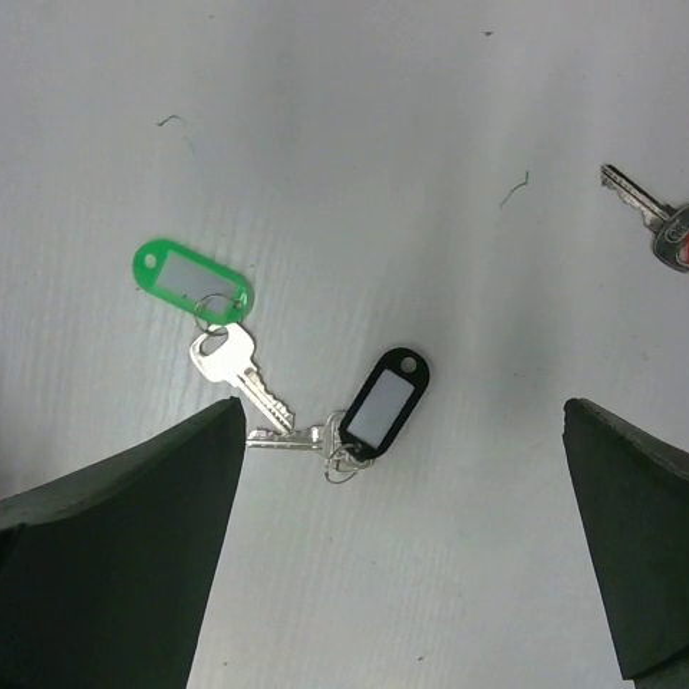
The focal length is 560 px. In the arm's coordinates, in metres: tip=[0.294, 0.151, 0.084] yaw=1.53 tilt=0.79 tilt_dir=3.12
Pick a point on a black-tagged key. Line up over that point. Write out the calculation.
Black-tagged key: pixel (396, 383)
Spot straight below the gripper: (407, 371)
Error right in the picture ≈ -0.005 m
Error up in the picture ≈ -0.004 m
Picture right, in the arm's axes = (cos(yaw), sin(yaw)) = (cos(1.53), sin(1.53)) = (0.041, 0.999)
Picture up, in the arm's axes = (-sin(yaw), cos(yaw)) = (-0.999, 0.041)
Move = error right * picture right + error up * picture up = -0.005 * (0.041, 0.999) + (-0.004) * (-0.999, 0.041) = (0.004, -0.005) m
Target = tip + move = (0.294, 0.151) + (0.004, -0.005) = (0.298, 0.146) m
Length of the move = sqrt(0.004^2 + (-0.005)^2) = 0.006 m
Lined up already (within 0.02 m)? 0.006 < 0.02, so yes
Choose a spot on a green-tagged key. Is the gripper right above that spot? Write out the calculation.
Green-tagged key: pixel (178, 276)
Spot straight below the gripper: (407, 371)
Error right in the picture ≈ -0.091 m
Error up in the picture ≈ 0.037 m
Picture right, in the arm's axes = (cos(yaw), sin(yaw)) = (cos(1.53), sin(1.53)) = (0.041, 0.999)
Picture up, in the arm's axes = (-sin(yaw), cos(yaw)) = (-0.999, 0.041)
Move = error right * picture right + error up * picture up = -0.091 * (0.041, 0.999) + 0.037 * (-0.999, 0.041) = (-0.041, -0.089) m
Target = tip + move = (0.294, 0.151) + (-0.041, -0.089) = (0.253, 0.062) m
Length of the move = sqrt((-0.041)^2 + (-0.089)^2) = 0.098 m
Lined up (within 0.02 m)? 0.098 >= 0.02, so no
